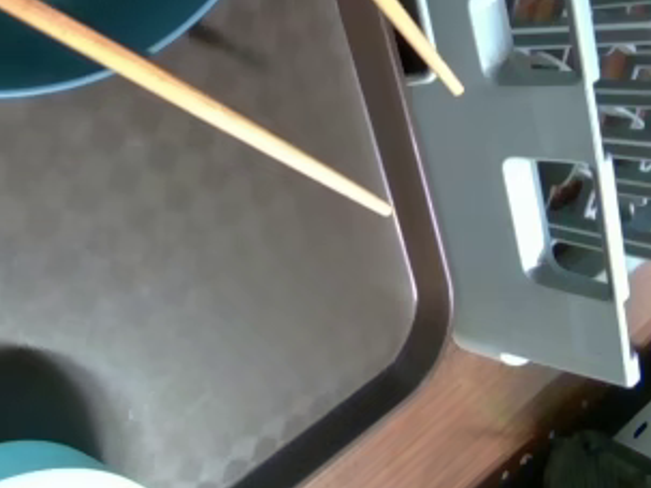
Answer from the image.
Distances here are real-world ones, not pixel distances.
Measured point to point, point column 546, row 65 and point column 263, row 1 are 11.4 centimetres apart.
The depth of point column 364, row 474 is 38.4 centimetres.
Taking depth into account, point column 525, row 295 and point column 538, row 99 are 10.1 centimetres apart.
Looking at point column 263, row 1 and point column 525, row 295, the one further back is point column 525, row 295.
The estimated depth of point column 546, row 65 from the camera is 28.0 centimetres.
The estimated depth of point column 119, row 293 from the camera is 27.2 centimetres.
